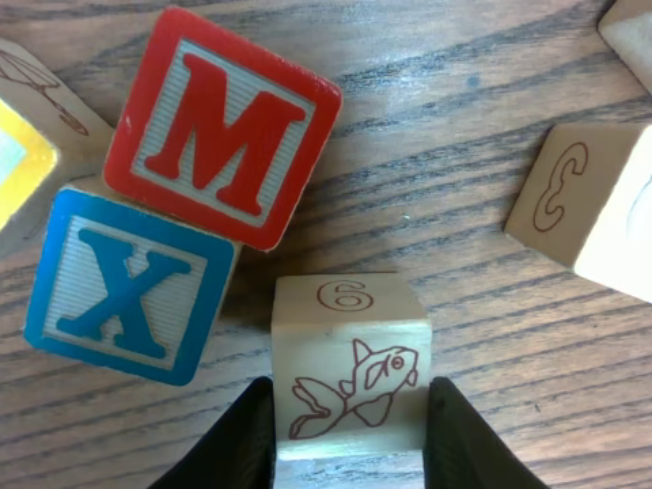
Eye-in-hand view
Query: How far off is the spot at pixel column 451, row 135 from whoever took this picture in mm?
Result: 102 millimeters
Query: How far away from the viewer does the spot at pixel column 375, row 188 sit in mm?
Result: 105 millimeters
Query: At what distance from the camera does the spot at pixel column 583, row 49 appear in mm?
Result: 99 millimeters
Query: For the log: distance between the spot at pixel column 307, row 412 and the spot at pixel column 375, row 188 in mm?
Result: 52 millimeters
